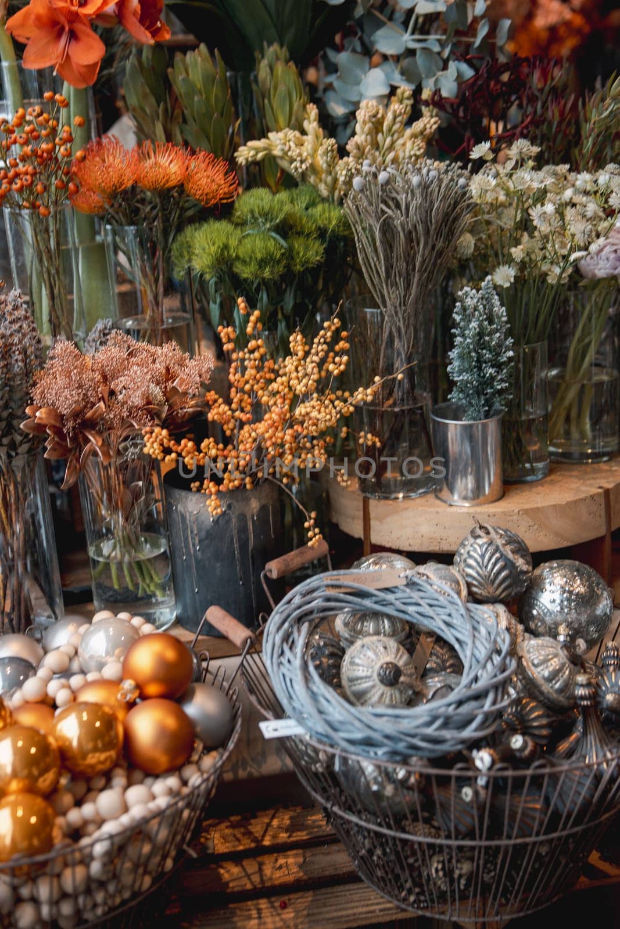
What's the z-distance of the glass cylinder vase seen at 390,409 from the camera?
Approximately 186.6 cm.
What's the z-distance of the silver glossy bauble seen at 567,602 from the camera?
Approximately 165.4 cm.
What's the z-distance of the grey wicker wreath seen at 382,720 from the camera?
Approximately 139.5 cm.
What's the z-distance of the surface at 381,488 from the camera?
Approximately 189.3 cm.
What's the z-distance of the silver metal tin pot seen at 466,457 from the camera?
Approximately 181.8 cm.
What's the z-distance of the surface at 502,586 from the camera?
Approximately 162.4 cm.
